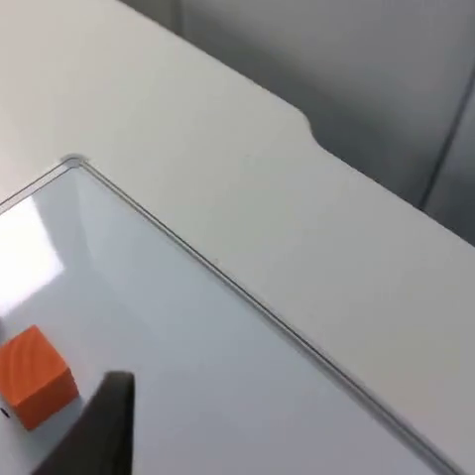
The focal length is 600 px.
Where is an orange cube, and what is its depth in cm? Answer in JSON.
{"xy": [31, 377], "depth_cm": 44.4}
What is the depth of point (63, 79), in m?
0.744
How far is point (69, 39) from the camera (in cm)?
79.3
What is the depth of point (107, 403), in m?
0.099
